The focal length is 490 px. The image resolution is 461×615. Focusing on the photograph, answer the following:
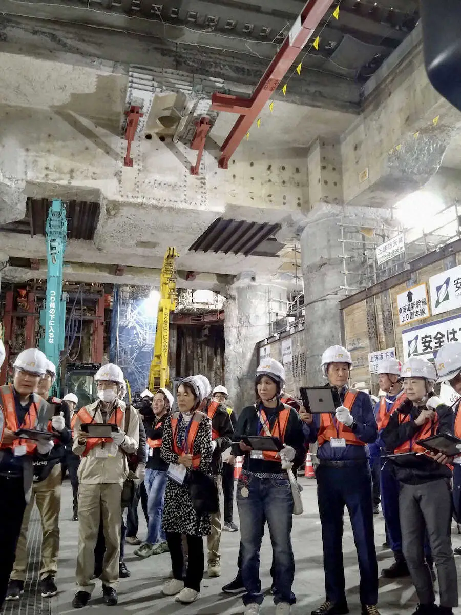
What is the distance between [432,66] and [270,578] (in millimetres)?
5092

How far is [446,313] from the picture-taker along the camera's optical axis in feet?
26.8

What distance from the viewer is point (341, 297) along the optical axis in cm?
1072

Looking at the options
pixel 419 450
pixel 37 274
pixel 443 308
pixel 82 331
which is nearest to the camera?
pixel 419 450

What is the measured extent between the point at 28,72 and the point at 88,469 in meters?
7.20

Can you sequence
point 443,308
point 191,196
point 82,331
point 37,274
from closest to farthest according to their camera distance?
point 443,308 < point 191,196 < point 37,274 < point 82,331

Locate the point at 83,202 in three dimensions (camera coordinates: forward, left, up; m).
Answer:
(11.15, 3.37, 2.40)

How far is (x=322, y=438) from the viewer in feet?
13.6

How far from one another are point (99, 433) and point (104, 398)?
485 millimetres

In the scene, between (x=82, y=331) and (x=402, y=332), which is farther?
(x=82, y=331)

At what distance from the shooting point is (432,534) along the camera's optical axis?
12.1 ft

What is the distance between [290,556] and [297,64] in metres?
8.83

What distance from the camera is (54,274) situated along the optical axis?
10.0 m

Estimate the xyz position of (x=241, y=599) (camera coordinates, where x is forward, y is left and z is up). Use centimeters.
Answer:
(436, -9, -262)

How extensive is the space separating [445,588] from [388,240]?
8043mm

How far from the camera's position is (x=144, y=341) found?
25.9 m

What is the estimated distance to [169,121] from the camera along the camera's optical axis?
973 cm

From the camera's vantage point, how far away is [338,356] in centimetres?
430

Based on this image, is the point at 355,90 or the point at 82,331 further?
the point at 82,331

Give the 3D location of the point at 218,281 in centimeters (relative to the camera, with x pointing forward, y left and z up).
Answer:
(1730, 41, 94)

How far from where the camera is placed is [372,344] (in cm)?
1013

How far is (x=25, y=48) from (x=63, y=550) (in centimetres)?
774

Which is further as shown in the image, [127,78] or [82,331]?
[82,331]
